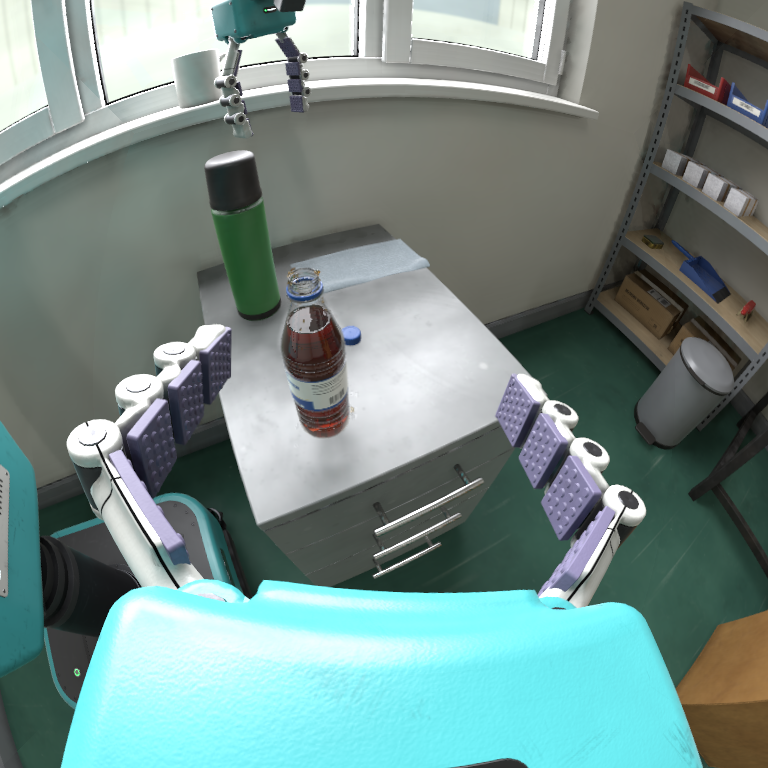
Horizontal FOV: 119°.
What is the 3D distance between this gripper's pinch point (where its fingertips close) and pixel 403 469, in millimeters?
302

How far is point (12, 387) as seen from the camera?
0.58m

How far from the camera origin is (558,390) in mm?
1278

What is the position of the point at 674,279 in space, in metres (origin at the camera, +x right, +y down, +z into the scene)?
(1.131, -0.407, 1.091)

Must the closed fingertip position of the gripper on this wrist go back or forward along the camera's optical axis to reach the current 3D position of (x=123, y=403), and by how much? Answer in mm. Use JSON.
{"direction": "back", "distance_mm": 66}

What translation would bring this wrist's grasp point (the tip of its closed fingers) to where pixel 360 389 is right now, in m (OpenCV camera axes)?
(-0.026, 0.012, 0.342)

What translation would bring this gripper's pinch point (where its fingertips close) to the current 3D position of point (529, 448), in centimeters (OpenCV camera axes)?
(5.9, 2.8, -2.0)

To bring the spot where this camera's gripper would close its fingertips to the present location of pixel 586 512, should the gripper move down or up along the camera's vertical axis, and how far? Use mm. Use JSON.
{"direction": "down", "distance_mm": 42}

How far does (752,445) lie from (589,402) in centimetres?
64.5

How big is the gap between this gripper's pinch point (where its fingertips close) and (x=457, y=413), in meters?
0.34

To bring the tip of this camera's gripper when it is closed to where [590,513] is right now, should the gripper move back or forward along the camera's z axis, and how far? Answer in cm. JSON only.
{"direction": "back", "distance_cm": 5.0}

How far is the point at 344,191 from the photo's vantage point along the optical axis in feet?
2.36

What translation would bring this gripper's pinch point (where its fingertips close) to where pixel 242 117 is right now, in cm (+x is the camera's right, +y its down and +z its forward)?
(-15.1, -29.0, 16.5)

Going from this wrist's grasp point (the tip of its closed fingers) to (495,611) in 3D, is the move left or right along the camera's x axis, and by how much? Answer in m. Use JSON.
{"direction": "right", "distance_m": 0.021}

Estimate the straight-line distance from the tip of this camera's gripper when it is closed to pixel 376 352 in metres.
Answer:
0.39

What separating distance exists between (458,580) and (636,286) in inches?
56.61

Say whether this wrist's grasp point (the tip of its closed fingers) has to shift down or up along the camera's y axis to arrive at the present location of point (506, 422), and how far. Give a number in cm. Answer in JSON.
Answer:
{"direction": "down", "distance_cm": 2.1}

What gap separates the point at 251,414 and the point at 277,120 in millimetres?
530

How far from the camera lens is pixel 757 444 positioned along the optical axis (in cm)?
69.8

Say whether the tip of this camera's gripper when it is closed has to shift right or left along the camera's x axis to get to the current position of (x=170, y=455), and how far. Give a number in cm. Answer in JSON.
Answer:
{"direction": "left", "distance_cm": 5.7}
